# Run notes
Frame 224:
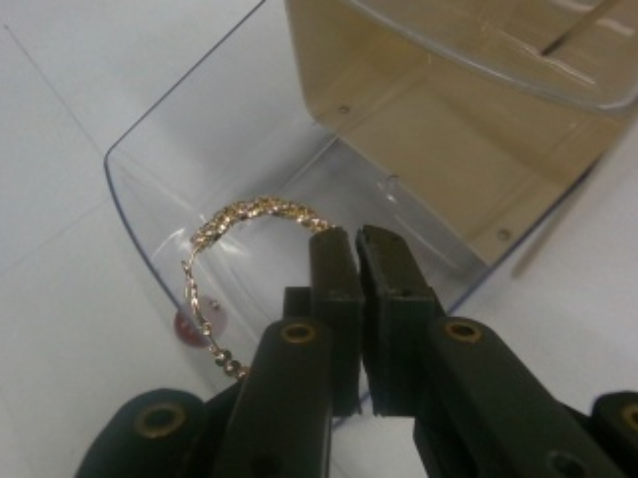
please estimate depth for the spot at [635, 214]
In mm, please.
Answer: around 186 mm
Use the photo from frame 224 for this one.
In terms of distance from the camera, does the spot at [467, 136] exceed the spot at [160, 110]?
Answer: no
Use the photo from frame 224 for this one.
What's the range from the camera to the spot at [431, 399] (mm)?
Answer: around 70 mm
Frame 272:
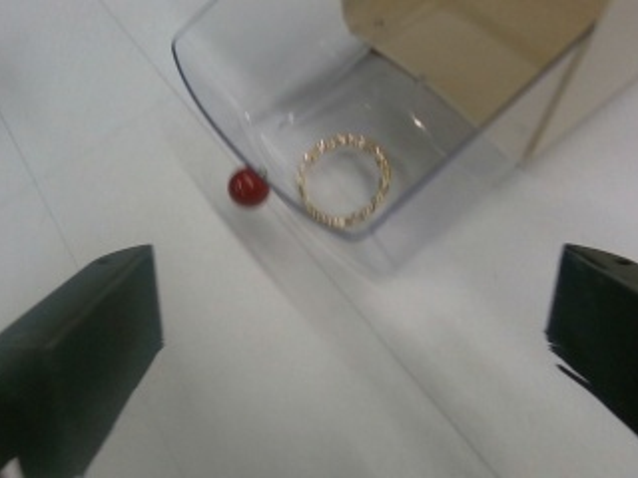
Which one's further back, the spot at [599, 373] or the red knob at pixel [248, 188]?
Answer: the red knob at pixel [248, 188]
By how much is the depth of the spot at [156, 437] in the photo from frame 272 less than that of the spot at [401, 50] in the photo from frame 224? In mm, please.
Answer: 45 mm
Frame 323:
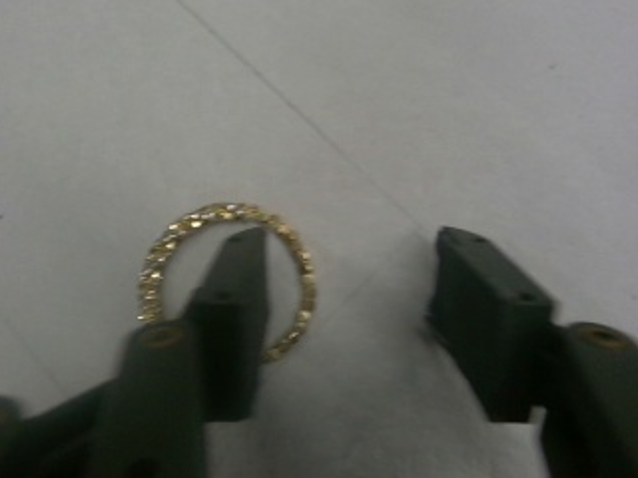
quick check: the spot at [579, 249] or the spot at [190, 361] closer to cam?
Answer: the spot at [190, 361]
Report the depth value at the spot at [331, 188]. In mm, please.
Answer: around 114 mm
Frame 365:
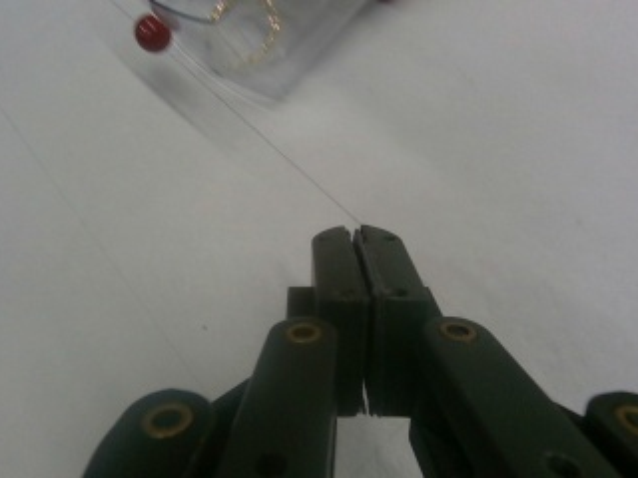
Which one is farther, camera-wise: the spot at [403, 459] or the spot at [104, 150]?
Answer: the spot at [104, 150]
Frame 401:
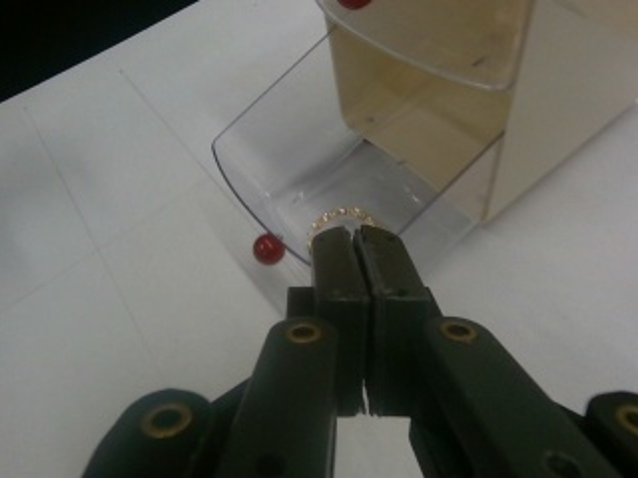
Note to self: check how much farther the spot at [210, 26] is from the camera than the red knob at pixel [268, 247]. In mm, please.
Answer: around 207 mm
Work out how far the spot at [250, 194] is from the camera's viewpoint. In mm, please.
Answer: around 294 mm
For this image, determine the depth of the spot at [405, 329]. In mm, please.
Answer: around 80 mm
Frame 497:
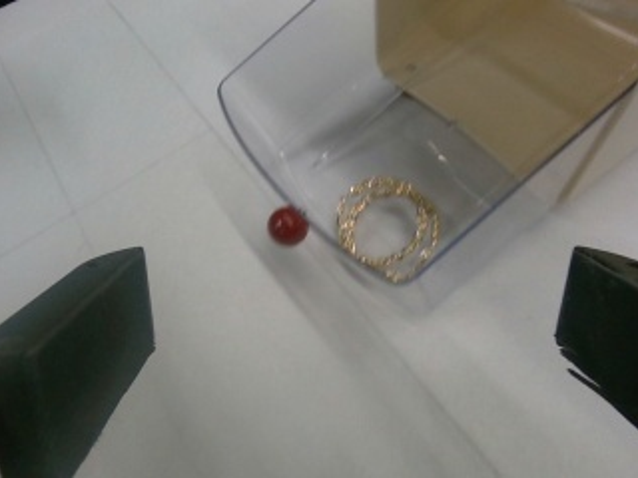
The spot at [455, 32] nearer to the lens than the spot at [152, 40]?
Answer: yes
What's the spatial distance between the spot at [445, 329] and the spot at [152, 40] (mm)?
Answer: around 281 mm
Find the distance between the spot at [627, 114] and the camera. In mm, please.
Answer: around 138 mm
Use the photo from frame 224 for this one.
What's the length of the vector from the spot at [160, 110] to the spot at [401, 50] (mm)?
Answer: around 137 mm
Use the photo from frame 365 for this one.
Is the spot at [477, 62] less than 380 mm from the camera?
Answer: yes
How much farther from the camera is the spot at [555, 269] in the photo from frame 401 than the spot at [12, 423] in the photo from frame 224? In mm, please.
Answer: 54 mm
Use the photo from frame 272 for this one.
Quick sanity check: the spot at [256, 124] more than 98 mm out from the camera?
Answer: yes
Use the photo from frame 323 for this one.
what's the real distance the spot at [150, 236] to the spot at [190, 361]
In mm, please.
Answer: around 61 mm
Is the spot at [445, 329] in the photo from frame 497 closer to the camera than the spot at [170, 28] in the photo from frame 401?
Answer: yes
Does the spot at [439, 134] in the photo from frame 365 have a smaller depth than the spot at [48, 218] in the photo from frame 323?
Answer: no
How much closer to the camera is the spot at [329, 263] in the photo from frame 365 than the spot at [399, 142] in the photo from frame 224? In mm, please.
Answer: 106 mm
